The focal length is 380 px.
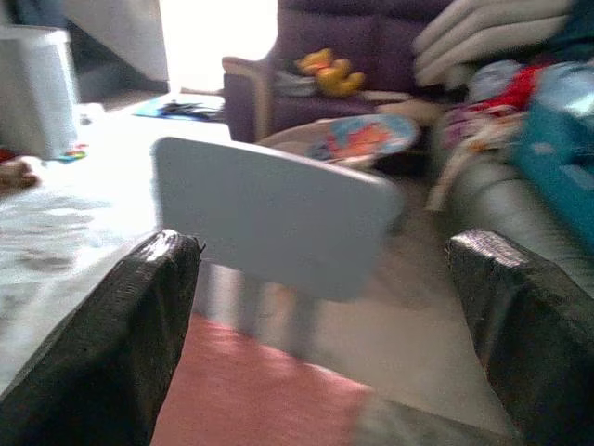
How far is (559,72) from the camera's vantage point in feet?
2.811

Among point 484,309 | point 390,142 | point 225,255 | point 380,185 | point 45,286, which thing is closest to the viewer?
point 484,309

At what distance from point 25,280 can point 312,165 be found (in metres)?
1.106

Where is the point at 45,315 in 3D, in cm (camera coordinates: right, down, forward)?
(-69.4, 26.4, 103.4)

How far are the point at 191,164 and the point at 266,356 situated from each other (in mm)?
297

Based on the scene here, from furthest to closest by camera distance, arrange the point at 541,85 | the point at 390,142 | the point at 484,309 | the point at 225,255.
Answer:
1. the point at 390,142
2. the point at 541,85
3. the point at 225,255
4. the point at 484,309

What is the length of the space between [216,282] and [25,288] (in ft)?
2.870

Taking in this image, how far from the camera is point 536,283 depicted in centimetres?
7.2

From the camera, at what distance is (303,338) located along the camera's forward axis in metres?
0.559

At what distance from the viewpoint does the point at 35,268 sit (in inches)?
46.98

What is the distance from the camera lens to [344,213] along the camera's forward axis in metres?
0.480

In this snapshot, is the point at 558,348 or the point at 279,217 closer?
the point at 558,348

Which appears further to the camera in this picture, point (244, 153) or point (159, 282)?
point (244, 153)

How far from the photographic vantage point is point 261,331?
0.586 m

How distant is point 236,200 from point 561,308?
1.575 ft

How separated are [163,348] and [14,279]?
136.5 cm

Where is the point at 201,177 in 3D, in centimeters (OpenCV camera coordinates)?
(-13.6, -5.8, 53.3)

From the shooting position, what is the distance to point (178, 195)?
55.4 centimetres

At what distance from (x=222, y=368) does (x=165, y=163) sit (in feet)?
0.988

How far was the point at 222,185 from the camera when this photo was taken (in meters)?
0.525

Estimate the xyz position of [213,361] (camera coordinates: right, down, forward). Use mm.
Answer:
(-121, 202, 536)

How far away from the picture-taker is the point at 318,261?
51.2 centimetres

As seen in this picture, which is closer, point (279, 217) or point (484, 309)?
point (484, 309)
